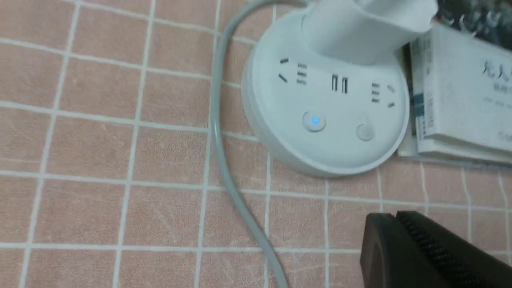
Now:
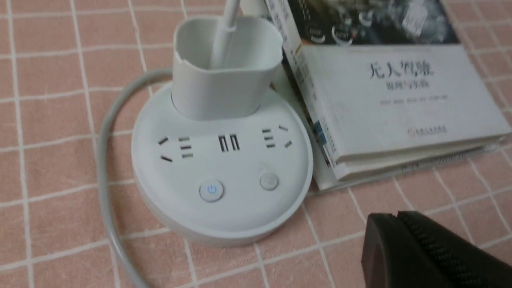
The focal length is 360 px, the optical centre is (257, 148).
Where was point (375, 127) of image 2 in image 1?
[473, 118]
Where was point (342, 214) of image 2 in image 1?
[407, 185]
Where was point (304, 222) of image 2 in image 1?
[374, 177]
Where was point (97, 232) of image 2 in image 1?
[199, 119]
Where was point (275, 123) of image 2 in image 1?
[385, 81]
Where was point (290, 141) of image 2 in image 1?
[393, 103]
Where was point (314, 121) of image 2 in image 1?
[416, 92]
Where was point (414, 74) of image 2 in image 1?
out of view
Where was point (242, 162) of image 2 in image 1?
[345, 105]
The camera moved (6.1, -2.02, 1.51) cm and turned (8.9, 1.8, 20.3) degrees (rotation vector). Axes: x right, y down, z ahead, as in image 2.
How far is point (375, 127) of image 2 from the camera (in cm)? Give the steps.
Match in image 1: (473, 118)
Lens distortion: small
Without the rotation = (473, 118) rotated by (-8.9, -1.8, -20.3) degrees = (441, 104)
Disparity in x = 441 − 375 = 66 px
Pixels from centre = 441 − 257 = 184 px
Depth = (focal length × move right − pixels from centre × move ahead) / disparity = (360 × 6.1 − 184 × 1.51) / 66 = (2196 − 277.84) / 66 = 1918.16 / 66 = 29.1 cm
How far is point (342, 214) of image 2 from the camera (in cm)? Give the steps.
Match in image 1: (407, 185)
Lens distortion: small
Without the rotation = (407, 185) rotated by (-8.9, -1.8, -20.3) degrees = (410, 187)
Disparity in x = 410 − 342 = 68 px
Pixels from centre = 410 − 257 = 153 px
Depth = (focal length × move right − pixels from centre × move ahead) / disparity = (360 × 6.1 − 153 × 1.51) / 68 = (2196 − 231.03) / 68 = 1964.97 / 68 = 28.9 cm
